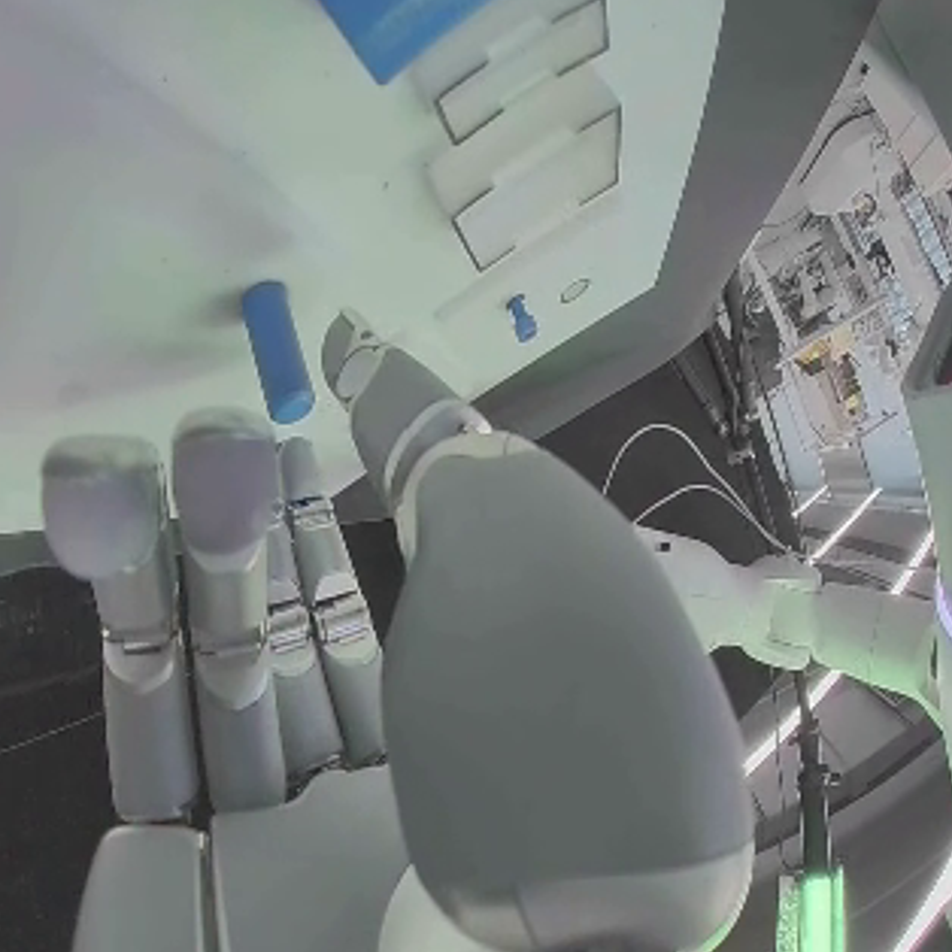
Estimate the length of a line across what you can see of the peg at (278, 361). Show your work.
Physical size ≈ 4.4 cm
Edge pixels: (258, 282), (295, 423)
Apparent size = √((295 - 258)² + (423 - 282)²) = 146 px
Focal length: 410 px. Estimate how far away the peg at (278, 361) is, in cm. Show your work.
Depth = focal length · physical size / apparent size = 410 · 4.4 / 146 = 12.4 cm
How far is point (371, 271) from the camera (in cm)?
15.8
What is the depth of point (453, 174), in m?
0.116
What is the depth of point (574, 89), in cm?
9.5
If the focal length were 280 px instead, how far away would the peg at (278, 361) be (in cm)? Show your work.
Depth = focal length · physical size / apparent size = 280 · 4.4 / 146 = 8.4 cm
